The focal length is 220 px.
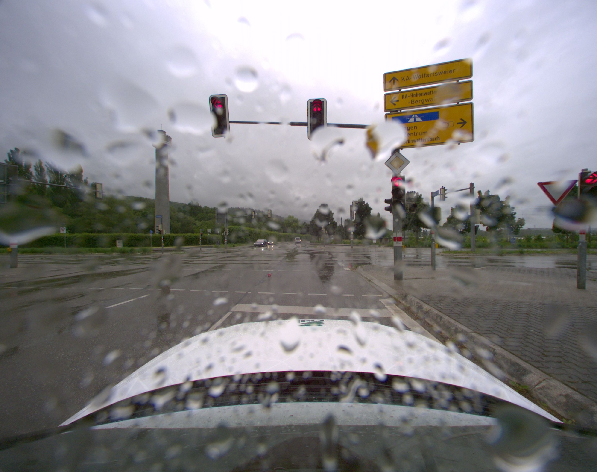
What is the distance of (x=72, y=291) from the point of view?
22.4 ft

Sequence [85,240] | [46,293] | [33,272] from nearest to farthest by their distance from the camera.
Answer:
[46,293]
[33,272]
[85,240]

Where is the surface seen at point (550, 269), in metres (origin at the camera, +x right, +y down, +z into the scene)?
(10.10, 1.39, 9.11)

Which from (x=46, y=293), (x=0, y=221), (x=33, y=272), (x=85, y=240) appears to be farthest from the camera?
(x=85, y=240)

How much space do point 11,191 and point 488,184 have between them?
24.0m

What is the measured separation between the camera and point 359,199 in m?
45.6

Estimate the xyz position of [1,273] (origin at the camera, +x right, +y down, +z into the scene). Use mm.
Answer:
(-14473, 1861, 10727)

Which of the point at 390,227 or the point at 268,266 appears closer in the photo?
the point at 390,227

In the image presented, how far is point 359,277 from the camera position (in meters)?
8.08

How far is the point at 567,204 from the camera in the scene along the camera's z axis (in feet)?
109

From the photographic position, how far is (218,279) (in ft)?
26.9

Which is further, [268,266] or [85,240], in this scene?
[85,240]

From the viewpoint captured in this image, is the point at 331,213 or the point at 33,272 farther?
the point at 331,213

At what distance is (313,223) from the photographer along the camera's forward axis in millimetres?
64097

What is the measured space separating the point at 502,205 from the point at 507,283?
122 ft

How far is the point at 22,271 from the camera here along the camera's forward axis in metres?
11.7

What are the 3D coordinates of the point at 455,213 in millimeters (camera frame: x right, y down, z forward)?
(34770, -4780, 50762)

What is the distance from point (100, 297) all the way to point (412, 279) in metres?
9.20

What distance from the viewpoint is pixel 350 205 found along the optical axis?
31810mm

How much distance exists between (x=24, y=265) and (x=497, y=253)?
3315 centimetres

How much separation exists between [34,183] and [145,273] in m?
11.8

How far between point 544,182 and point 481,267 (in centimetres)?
462

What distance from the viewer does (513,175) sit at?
23.5 feet
